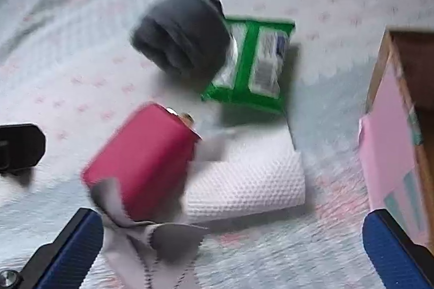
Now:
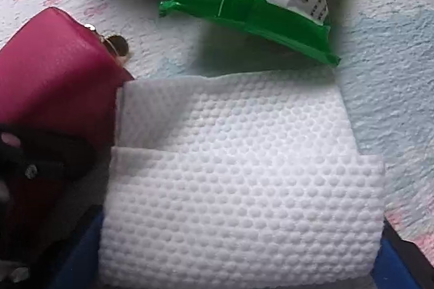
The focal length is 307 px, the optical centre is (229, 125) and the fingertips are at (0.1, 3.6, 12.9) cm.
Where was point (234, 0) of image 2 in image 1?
[235, 93]
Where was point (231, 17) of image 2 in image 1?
[235, 101]
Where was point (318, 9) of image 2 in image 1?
[275, 89]
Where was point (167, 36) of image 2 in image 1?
[203, 108]
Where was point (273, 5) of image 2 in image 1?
[254, 93]
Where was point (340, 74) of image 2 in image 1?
[290, 117]
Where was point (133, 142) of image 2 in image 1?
[198, 159]
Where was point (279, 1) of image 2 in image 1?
[256, 90]
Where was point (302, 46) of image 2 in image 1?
[269, 109]
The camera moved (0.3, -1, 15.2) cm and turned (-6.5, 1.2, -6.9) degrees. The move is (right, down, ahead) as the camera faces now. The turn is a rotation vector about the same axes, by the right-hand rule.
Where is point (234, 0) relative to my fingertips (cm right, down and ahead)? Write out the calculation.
Match in image 1: (235, 93)
Lens distortion: too large to triangulate
Depth ≈ 11.5 cm
Right of the camera ≈ 0.2 cm
Down from the camera ≈ -5.0 cm
Offset = (right, down, depth) - fingertips = (0.2, -5.0, 11.5) - (0.1, 3.6, 12.9) = (0.1, -8.6, -1.4) cm
Would the fingertips close on that exact spot? no
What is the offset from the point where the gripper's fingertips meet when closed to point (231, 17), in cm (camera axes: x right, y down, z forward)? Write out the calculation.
Match in image 1: (235, 101)
Lens distortion: small
With the camera's turn undone = (235, 101) rotated by (6.5, -1.2, 6.9) degrees = (234, 66)
Shift in y = 66 - 17 = 49 px
Pixels from centre = 66 - 125 = -59 px
Depth = (focal length · move down - pixels from centre · move ahead) / shift = (307 · (-1) - (-59) · 15.2) / 49 = (-307 - (-896.8)) / 49 = 589.8 / 49 = 12.0 cm
Right of the camera ≈ 0.1 cm
Down from the camera ≈ -4.4 cm
Offset = (right, down, depth) - fingertips = (0.1, -4.4, 12.0) - (0.1, 3.6, 12.9) = (0.0, -8.0, -0.9) cm
Would the fingertips close on that exact spot? no
